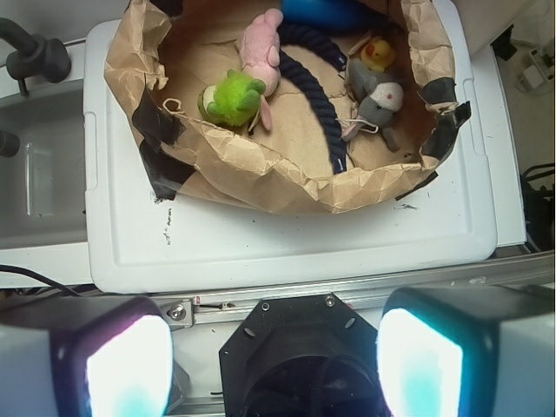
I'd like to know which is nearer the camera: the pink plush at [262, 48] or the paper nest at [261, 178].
paper nest

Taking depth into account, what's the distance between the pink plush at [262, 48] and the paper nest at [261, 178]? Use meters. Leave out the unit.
0.143

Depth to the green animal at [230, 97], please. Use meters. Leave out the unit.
0.246

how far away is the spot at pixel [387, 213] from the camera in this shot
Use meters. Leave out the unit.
0.303

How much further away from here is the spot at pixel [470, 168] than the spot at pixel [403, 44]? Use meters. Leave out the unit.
0.054

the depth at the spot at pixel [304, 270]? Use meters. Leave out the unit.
0.300

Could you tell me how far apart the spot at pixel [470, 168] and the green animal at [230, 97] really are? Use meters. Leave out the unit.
0.269

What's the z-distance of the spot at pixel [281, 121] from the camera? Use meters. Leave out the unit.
0.293

